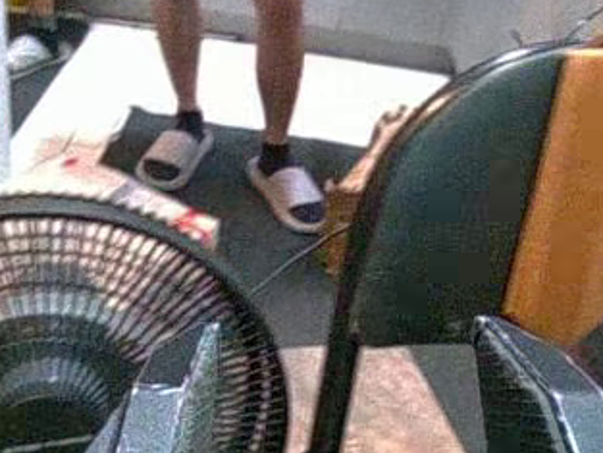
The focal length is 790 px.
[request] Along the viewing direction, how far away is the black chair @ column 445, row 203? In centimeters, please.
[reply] 44.0
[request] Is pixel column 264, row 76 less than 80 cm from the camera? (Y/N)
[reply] N
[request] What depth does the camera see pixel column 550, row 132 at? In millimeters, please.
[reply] 432
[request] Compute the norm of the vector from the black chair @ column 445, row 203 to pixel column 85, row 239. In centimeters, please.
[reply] 22.1
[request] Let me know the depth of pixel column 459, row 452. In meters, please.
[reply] 1.139
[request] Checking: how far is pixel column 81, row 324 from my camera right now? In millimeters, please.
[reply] 504
